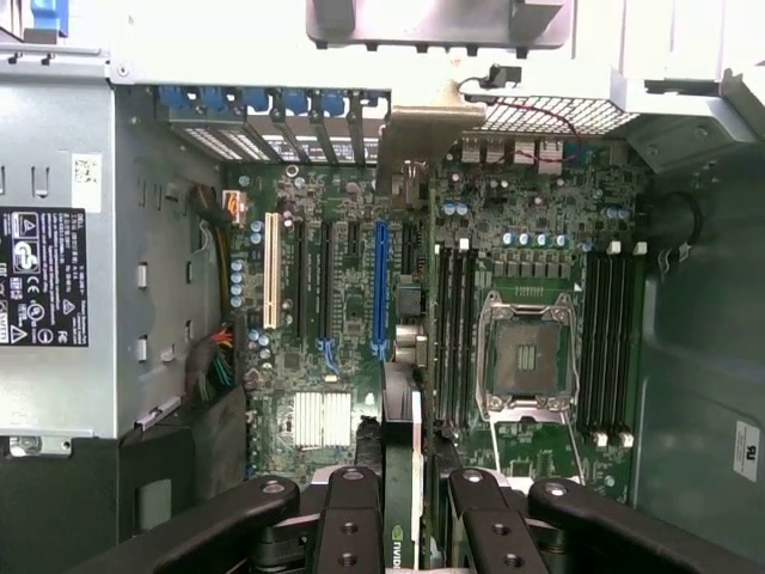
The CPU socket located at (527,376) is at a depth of 36.9 centimetres.
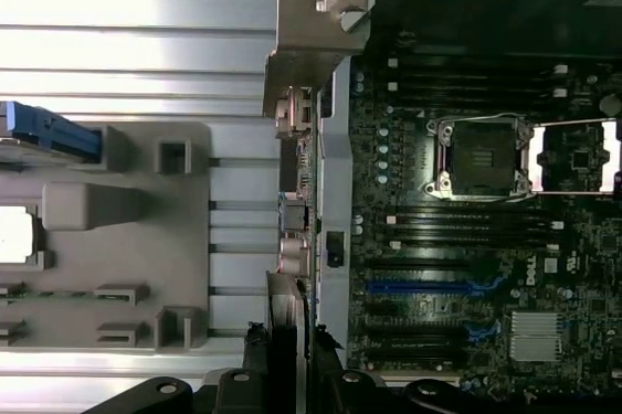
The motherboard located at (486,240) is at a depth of 39.0 centimetres.
